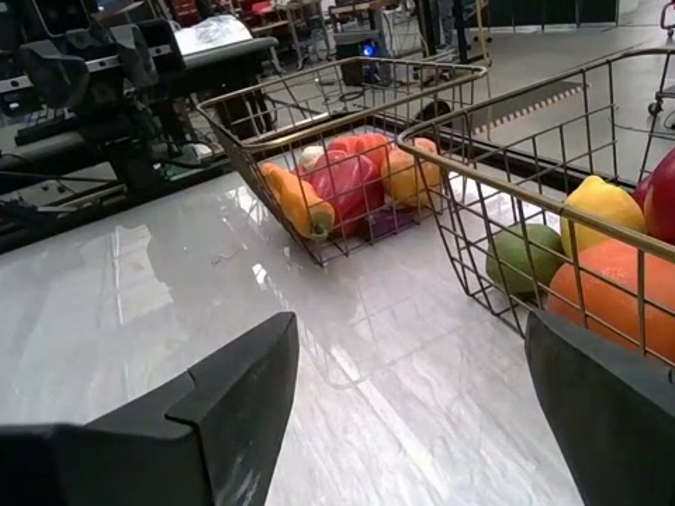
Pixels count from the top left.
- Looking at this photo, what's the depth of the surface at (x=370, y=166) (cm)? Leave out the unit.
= 44.4
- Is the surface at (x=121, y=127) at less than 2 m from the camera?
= Yes.
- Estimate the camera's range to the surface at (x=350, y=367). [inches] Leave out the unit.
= 11.9
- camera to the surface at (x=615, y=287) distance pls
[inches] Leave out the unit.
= 7.7
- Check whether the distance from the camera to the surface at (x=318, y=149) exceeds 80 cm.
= No.
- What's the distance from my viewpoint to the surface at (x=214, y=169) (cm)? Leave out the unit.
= 74.5
